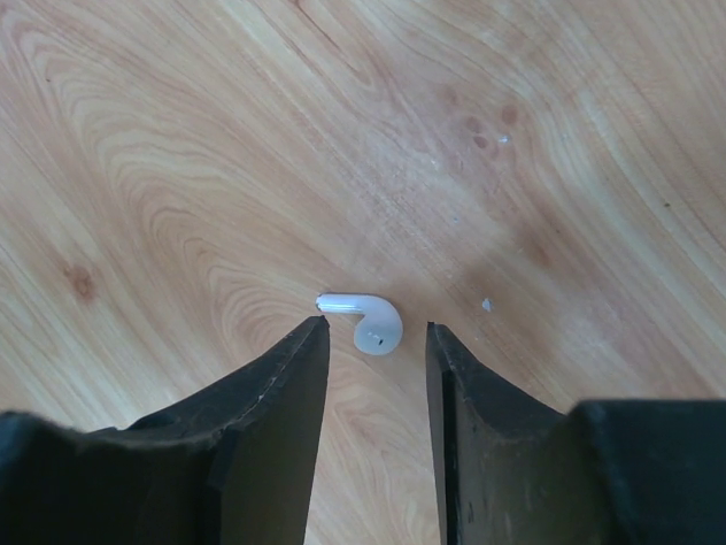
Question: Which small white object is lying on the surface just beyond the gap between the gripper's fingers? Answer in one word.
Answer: Earbud

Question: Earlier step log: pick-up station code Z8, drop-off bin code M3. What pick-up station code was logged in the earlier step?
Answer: The pick-up station code logged was Z8.

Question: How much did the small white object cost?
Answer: The photo can't show how much the small white object cost.

Question: Is pixel (461, 425) further back in the scene than the whitish earbud located at (364, 321)?
Answer: No.

Question: What distance is the table located at (625, 170) from the camera at, in mm? Roughly is fine. Reply in plain English.
Answer: Looks like 137 millimeters.

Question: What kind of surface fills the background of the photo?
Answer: A light wood-grain surface

